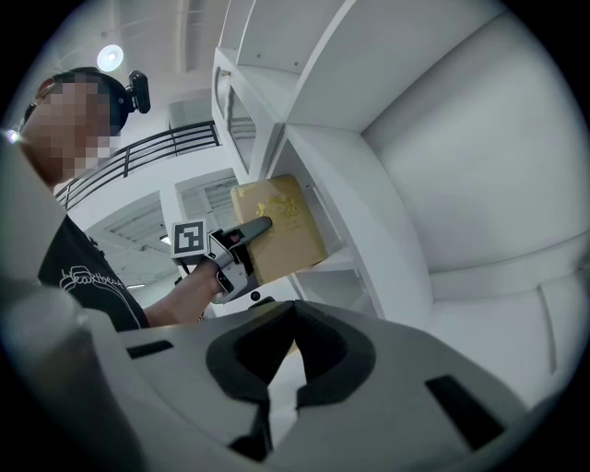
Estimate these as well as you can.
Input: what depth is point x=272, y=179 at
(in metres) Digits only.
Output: 0.317
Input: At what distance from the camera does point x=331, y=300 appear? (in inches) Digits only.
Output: 17.3
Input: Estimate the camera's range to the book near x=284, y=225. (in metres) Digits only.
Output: 0.301
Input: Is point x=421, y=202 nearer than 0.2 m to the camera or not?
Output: No.
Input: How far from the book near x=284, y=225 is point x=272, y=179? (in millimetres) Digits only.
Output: 117
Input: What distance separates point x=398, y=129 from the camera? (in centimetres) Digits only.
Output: 23.1
